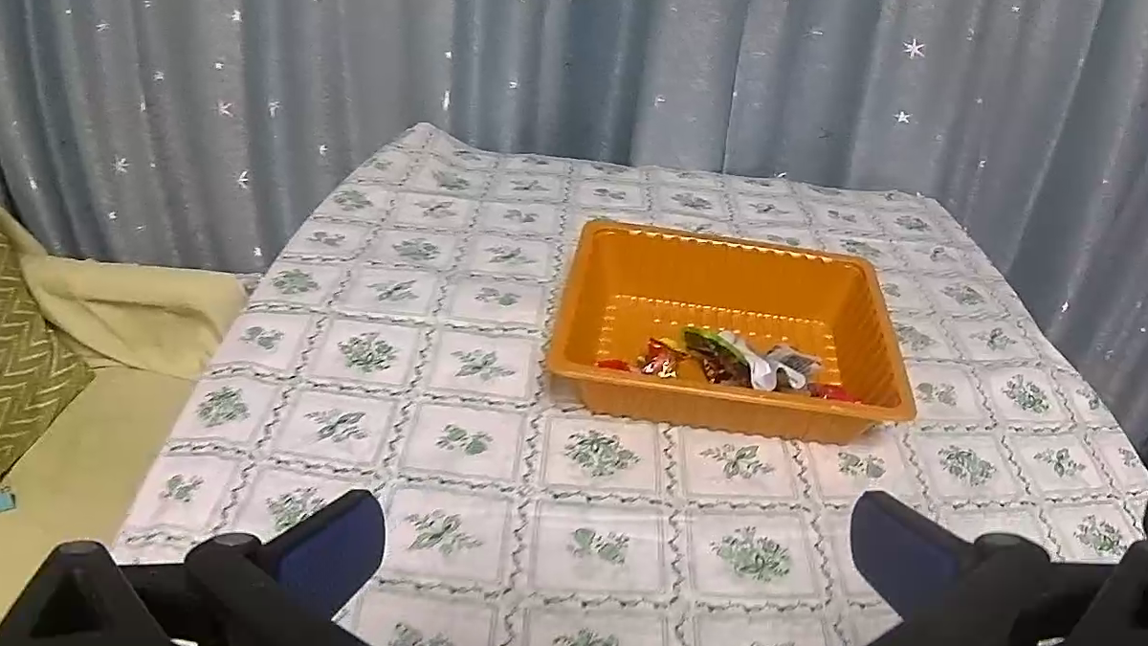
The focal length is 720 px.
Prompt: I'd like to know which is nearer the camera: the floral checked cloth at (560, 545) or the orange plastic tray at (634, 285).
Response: the floral checked cloth

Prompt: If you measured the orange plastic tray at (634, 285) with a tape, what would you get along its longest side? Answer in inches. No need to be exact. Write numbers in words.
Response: eleven inches

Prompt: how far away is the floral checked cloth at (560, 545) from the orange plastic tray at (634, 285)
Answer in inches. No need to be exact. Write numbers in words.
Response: twelve inches

